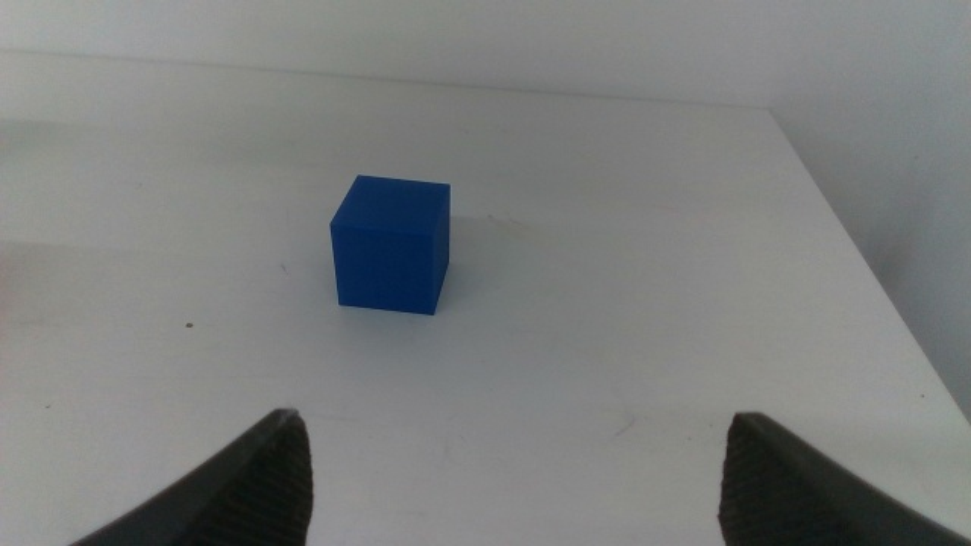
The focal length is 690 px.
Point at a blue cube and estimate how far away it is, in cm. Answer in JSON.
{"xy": [390, 244], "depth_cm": 34.1}
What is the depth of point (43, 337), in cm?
33.5
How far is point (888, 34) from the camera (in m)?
0.589
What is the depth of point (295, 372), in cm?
32.8
